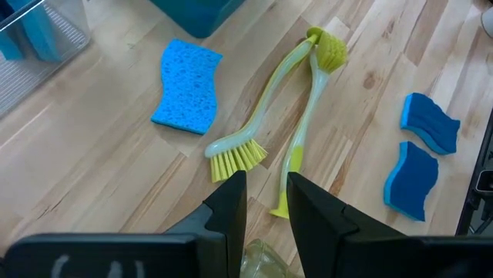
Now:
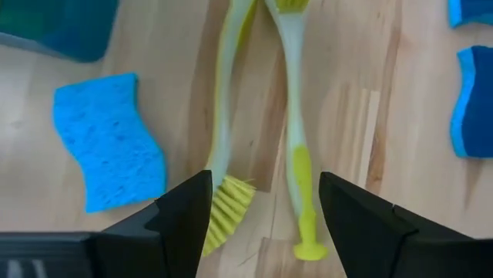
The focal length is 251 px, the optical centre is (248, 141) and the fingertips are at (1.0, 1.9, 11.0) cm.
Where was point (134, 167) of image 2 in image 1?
[197, 107]
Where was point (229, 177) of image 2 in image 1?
[254, 140]
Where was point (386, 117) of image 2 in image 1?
[351, 159]
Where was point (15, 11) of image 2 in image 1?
out of view
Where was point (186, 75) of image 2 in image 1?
[246, 75]
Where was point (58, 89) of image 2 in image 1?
[174, 39]
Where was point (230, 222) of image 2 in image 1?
[244, 166]
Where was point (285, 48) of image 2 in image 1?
[312, 88]
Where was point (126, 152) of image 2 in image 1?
[196, 96]
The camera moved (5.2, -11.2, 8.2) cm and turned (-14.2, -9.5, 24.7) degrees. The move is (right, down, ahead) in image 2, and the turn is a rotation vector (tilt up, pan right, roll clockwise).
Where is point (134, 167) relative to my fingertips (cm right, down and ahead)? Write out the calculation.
In image 1: (197, 107)
Lens distortion: small
With the camera's turn undone = (197, 107) rotated by (14.2, 9.5, -24.7) degrees = (213, 61)
Parallax in y = 61 − 167 = -106 px
Pixels from centre = 61 − 141 = -80 px
Depth = (focal length × move down − pixels from centre × move ahead) ÷ parallax = (251 × (-11.2) − (-80) × 8.2) ÷ (-106) = (-2811.2 − (-656)) ÷ (-106) = -2155.2 ÷ (-106) = 20.3 cm
Right of the camera = (x − centre x) × depth ÷ focal length = (134 − 248) × 20.3 ÷ 251 = -9.2 cm
Down from the camera = (y − centre y) × depth ÷ focal length = (167 − 141) × 20.3 ÷ 251 = 2.1 cm
From the fingertips = (right, down, depth) − fingertips = (-9.2, 2.1, 20.3) − (1.0, 1.9, 11.0) = (-10.2, 0.2, 9.3) cm
Between the fingers? no
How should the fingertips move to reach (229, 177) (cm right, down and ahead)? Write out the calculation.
In image 1: (254, 140)
Lens distortion: small
With the camera's turn undone = (254, 140) rotated by (14.2, 9.5, -24.7) degrees = (281, 66)
Parallax in y = 66 − 177 = -111 px
Pixels from centre = 66 − 141 = -75 px
Depth = (focal length × move down − pixels from centre × move ahead) ÷ parallax = (251 × (-11.2) − (-75) × 8.2) ÷ (-111) = (-2811.2 − (-615)) ÷ (-111) = -2196.2 ÷ (-111) = 19.8 cm
Right of the camera = (x − centre x) × depth ÷ focal length = (229 − 248) × 19.8 ÷ 251 = -1.5 cm
Down from the camera = (y − centre y) × depth ÷ focal length = (177 − 141) × 19.8 ÷ 251 = 2.8 cm
From the fingertips = (right, down, depth) − fingertips = (-1.5, 2.8, 19.8) − (1.0, 1.9, 11.0) = (-2.5, 0.9, 8.8) cm
Between the fingers? no
